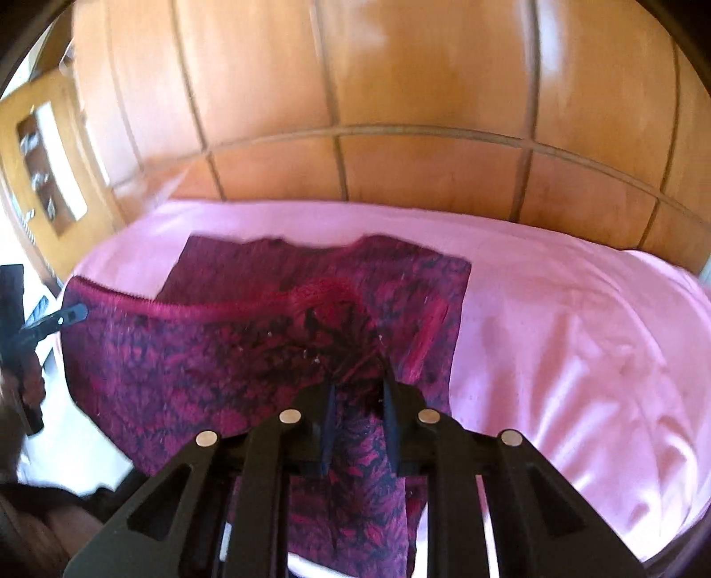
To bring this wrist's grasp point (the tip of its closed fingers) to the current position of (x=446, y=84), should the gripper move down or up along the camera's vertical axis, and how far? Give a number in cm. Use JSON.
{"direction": "up", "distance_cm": 42.4}

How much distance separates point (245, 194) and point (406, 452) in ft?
2.635

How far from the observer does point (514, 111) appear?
35.8 cm

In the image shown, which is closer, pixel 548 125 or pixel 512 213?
pixel 548 125

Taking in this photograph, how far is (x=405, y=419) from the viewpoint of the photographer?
3.09 inches

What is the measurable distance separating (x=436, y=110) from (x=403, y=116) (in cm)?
6.8

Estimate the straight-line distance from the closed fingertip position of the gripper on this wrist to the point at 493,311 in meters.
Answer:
0.267

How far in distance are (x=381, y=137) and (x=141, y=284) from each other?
0.621 meters

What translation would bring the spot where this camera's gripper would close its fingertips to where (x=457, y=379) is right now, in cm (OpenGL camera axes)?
(10.9, -5.0, -13.6)

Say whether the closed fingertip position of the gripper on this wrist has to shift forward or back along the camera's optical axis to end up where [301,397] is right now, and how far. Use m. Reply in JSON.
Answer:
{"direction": "back", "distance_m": 0.038}

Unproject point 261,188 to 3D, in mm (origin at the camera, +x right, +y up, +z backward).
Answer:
(-251, 298, -686)

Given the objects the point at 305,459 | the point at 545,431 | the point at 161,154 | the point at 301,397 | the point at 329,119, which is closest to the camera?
the point at 305,459

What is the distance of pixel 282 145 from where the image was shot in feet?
1.886

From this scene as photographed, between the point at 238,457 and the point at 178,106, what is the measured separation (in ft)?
2.915

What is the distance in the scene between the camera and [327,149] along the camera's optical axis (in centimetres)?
55.7

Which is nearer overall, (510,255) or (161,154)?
(510,255)

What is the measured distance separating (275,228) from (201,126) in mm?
424

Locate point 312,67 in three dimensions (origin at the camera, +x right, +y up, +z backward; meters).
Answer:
(-0.082, 0.467, -0.411)

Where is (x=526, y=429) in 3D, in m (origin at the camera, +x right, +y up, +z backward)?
(0.177, -0.135, -0.214)

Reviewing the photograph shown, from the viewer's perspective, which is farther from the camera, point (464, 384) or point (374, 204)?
point (374, 204)

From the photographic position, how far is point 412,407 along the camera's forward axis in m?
0.085

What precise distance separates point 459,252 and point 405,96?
0.321 metres

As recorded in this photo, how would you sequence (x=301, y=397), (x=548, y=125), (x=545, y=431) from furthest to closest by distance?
(x=548, y=125) → (x=545, y=431) → (x=301, y=397)

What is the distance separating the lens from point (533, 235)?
454mm

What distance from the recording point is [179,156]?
26.04 inches

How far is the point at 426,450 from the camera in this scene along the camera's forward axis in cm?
6.9

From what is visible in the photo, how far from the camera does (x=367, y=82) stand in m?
0.416
